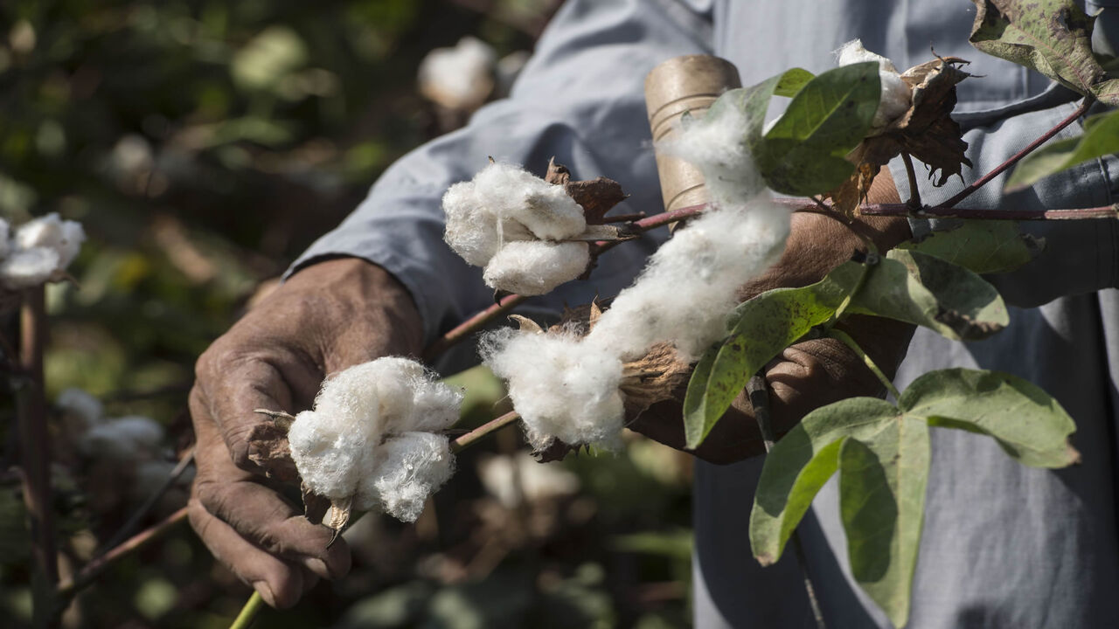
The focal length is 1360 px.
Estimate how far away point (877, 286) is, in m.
0.49
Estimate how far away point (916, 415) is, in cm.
47.2
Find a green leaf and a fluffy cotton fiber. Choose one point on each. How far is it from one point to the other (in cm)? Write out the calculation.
Green leaf: at (997, 413), depth ≈ 46.0 cm
Fluffy cotton fiber: at (654, 302), depth ≈ 50.0 cm
Difference in the image plane ≈ 12.0 cm
Depth difference = 50.0 − 46.0 = 4.0 cm
Total distance = √(difference in the image plane² + depth difference²) = √(12.0² + 4.0²) = 12.6 cm
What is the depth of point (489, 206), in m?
0.54
